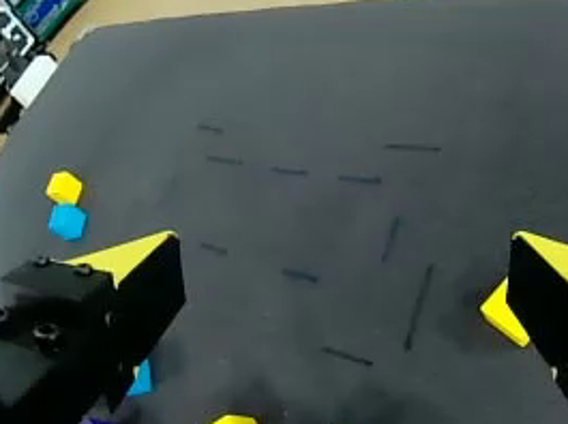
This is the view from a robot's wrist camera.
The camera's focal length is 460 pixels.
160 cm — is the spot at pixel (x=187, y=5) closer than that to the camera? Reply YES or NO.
NO
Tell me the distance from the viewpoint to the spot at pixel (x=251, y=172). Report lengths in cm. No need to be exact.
41 cm
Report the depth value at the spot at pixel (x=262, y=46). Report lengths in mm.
494 mm
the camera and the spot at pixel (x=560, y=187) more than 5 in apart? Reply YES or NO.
YES
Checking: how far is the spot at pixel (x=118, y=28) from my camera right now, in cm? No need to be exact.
75 cm
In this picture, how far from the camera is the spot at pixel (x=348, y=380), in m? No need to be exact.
0.28 m
